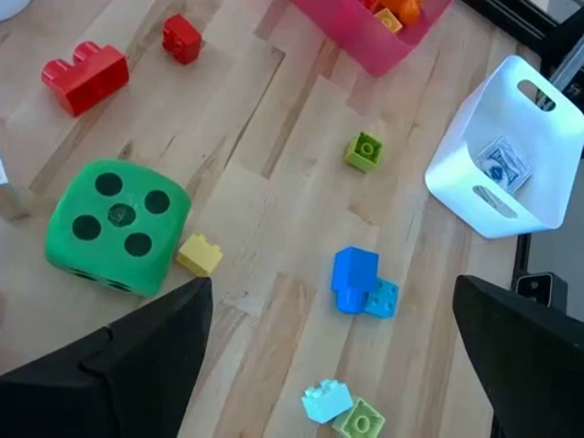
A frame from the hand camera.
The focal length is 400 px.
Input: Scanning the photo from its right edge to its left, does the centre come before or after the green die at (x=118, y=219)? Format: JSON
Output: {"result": "before"}
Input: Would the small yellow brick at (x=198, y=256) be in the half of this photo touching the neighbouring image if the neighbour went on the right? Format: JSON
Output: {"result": "no"}
